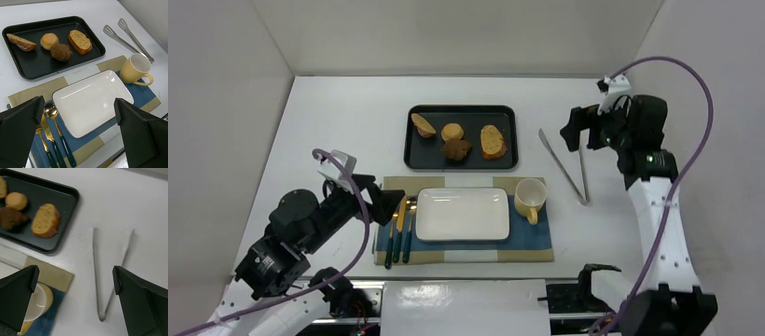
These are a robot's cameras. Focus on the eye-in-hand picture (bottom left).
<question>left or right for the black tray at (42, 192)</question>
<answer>Left for the black tray at (42, 192).</answer>
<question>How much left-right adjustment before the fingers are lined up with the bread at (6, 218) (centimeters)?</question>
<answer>Probably 21.9 centimeters left.</answer>
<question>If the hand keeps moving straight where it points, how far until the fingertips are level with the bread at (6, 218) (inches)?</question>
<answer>10.1 inches.</answer>
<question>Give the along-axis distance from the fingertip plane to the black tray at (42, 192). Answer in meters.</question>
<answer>I'd say 0.386 meters.</answer>
